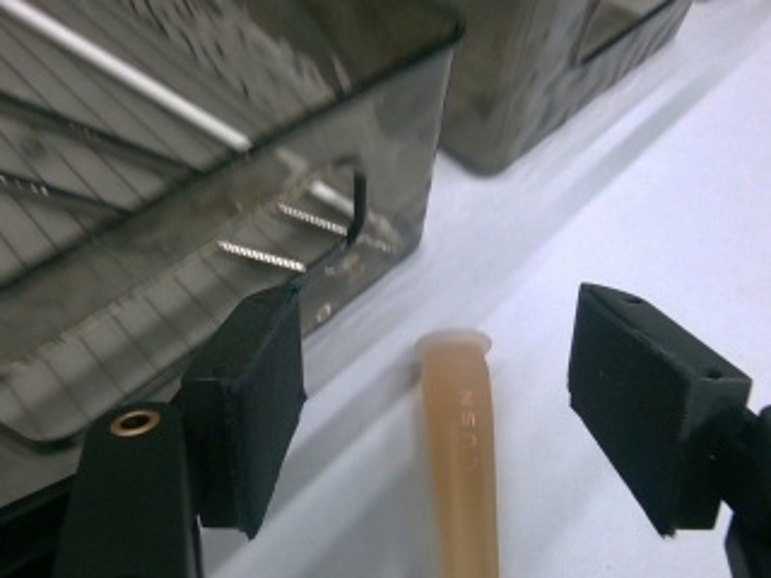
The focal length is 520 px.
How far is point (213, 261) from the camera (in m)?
0.167
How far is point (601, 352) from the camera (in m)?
0.089
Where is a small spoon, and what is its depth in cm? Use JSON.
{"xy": [461, 444], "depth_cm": 12.5}
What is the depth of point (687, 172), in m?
0.205
